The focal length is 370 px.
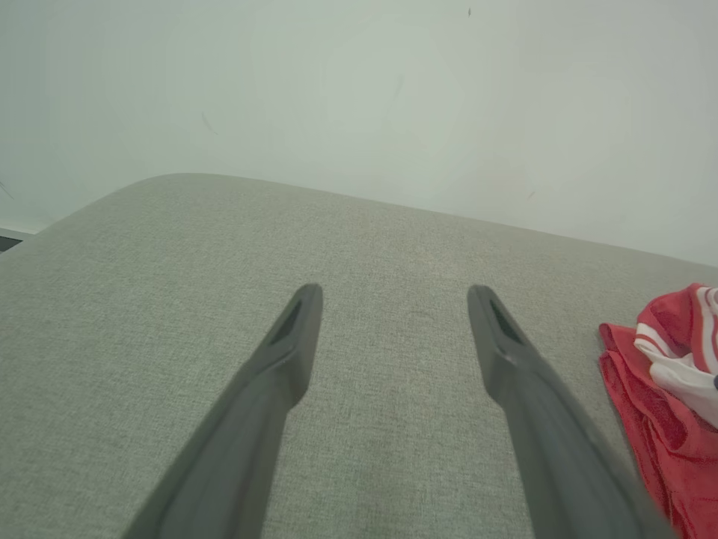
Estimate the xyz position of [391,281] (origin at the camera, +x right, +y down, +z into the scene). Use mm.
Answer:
(28, 10, 303)

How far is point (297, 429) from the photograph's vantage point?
0.194 meters

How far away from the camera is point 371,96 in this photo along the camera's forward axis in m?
0.588

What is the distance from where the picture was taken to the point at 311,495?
0.558ft

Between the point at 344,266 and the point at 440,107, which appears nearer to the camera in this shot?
the point at 344,266

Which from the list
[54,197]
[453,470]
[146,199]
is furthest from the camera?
[54,197]

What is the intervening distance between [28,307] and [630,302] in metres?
0.491

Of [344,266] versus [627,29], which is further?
[627,29]

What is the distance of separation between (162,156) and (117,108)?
100 mm

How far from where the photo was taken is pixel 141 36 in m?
0.583

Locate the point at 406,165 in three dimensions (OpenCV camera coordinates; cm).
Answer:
(8.4, -18.3, 63.4)

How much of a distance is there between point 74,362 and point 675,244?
89.3 centimetres

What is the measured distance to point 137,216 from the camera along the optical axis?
0.374 meters

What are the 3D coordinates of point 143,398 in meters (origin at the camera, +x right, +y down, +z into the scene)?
(-0.121, 0.072, 0.203)

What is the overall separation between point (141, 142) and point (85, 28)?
18.1cm

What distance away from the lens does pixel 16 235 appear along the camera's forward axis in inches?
31.51

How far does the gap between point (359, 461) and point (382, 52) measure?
0.572 m

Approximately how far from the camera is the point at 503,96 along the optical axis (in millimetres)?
563

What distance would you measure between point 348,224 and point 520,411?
1.093 ft

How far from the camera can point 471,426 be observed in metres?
0.202

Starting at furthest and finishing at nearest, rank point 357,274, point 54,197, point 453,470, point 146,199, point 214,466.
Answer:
point 54,197 > point 146,199 > point 357,274 > point 453,470 > point 214,466

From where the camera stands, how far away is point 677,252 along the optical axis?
0.646 metres

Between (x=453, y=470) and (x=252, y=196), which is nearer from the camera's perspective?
(x=453, y=470)
